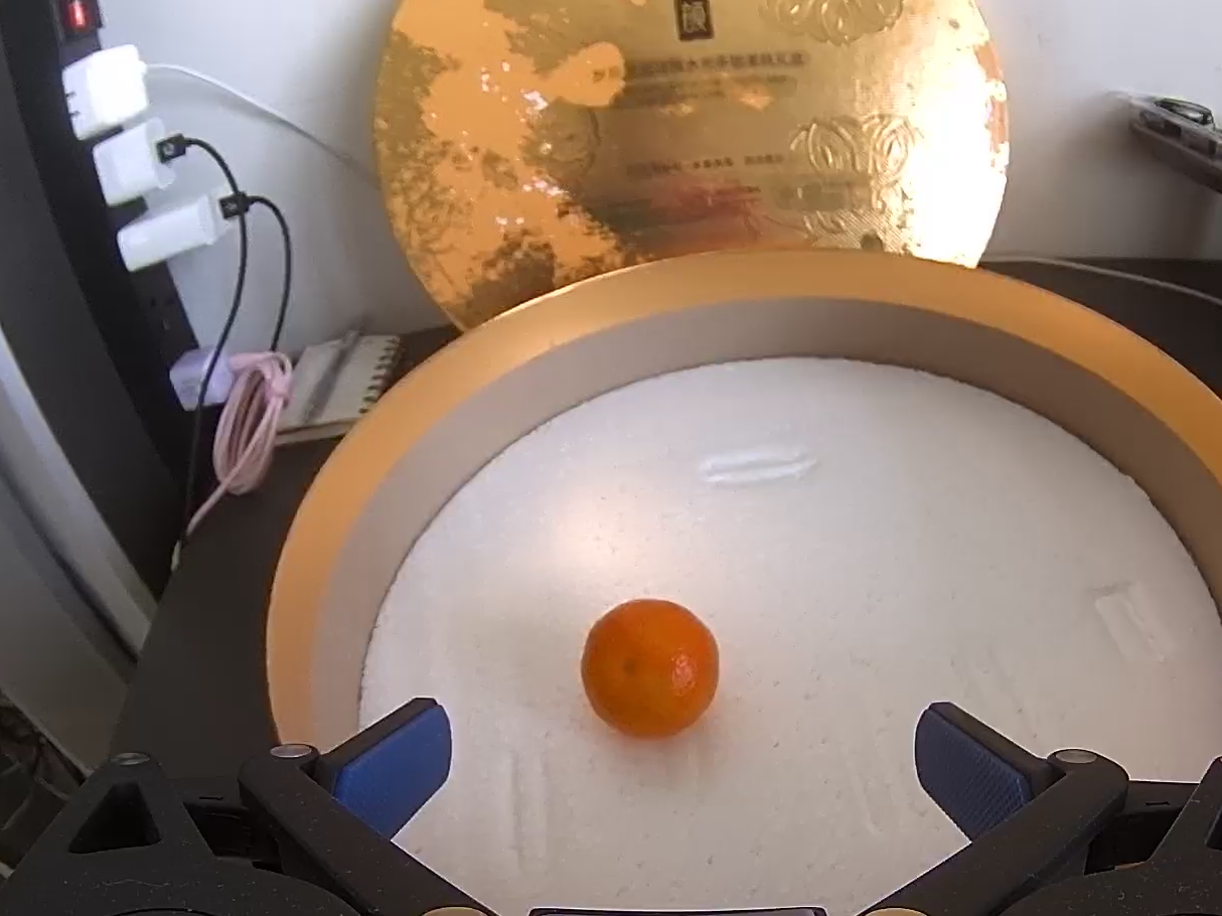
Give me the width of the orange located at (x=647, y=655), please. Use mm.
42mm
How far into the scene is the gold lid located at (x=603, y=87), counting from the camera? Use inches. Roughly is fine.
13in
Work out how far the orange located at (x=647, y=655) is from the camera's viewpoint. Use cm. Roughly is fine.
22cm
